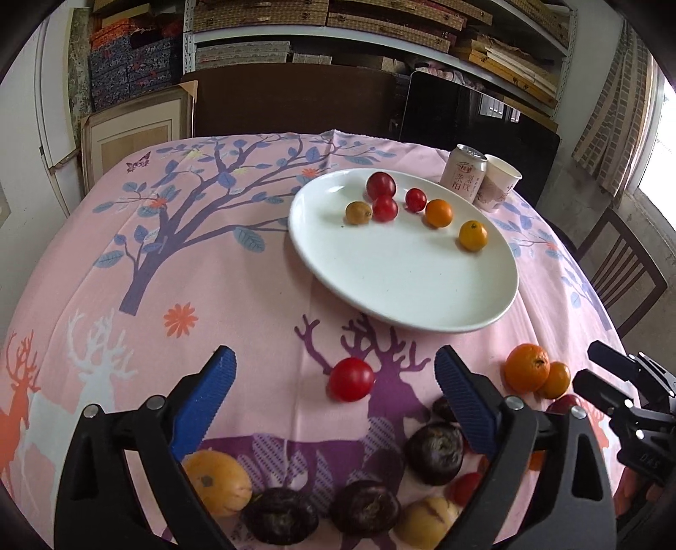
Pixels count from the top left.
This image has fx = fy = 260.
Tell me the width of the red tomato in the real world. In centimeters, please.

About 3 centimetres.

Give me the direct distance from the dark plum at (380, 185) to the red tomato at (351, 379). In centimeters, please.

About 23 centimetres.

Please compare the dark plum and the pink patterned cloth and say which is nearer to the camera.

The pink patterned cloth.

